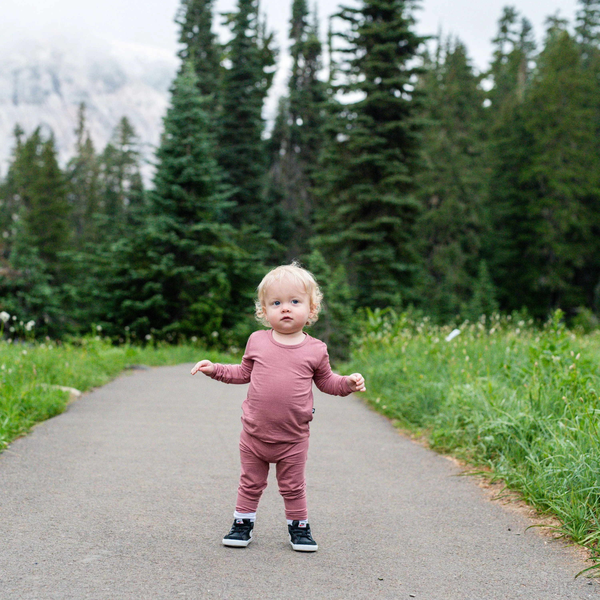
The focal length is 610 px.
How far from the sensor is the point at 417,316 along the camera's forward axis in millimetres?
15477

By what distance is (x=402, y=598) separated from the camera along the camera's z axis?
2656mm

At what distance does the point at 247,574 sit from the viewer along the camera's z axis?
9.28 feet

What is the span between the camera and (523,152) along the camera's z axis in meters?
37.2

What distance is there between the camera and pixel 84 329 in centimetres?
2033

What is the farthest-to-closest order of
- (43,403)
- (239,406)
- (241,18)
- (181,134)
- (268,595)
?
(241,18) → (181,134) → (239,406) → (43,403) → (268,595)

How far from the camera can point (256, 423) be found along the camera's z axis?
10.6 feet

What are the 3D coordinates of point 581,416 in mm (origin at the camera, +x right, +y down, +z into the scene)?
(2004, 829, 4375)

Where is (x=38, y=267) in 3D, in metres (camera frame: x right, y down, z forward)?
(-11.49, -1.42, 26.95)

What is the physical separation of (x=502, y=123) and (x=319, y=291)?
39.0 m

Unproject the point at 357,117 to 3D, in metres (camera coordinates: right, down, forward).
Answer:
(1.98, -6.24, 21.02)

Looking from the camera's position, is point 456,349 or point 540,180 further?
point 540,180

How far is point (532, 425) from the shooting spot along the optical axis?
461 centimetres

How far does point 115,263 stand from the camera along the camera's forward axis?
60.7 feet

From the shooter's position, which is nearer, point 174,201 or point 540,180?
point 174,201

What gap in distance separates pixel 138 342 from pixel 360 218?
30.9 feet

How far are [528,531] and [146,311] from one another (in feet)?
53.3

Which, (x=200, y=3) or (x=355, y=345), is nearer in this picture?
(x=355, y=345)

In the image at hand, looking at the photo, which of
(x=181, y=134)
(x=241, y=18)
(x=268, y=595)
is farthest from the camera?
(x=241, y=18)

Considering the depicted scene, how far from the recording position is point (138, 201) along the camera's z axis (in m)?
41.6

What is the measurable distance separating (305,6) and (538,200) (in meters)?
21.0

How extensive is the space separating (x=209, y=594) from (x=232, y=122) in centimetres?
3129

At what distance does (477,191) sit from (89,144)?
1748 inches
